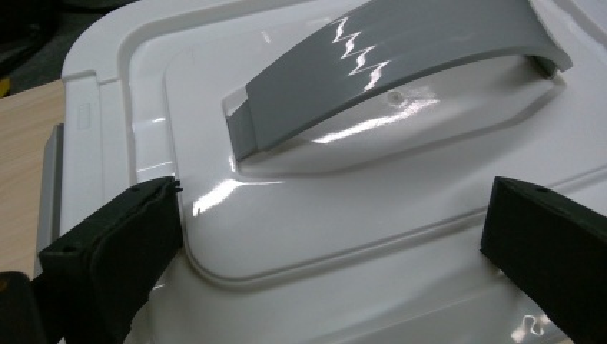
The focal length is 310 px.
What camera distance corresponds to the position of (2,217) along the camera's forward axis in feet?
0.785

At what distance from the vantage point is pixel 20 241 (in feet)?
0.754

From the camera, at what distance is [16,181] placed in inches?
10.03

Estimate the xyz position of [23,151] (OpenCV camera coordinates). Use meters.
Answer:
(-0.244, -0.018, 0.269)

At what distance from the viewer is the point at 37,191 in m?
0.249

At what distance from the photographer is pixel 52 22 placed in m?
1.292

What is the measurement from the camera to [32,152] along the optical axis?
0.879ft

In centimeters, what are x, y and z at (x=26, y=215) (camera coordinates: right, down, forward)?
(-21.5, 3.4, 23.9)

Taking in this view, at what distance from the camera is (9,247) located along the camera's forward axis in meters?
0.228

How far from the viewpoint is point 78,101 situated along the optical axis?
160 millimetres

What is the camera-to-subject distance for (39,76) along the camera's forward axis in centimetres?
116.5
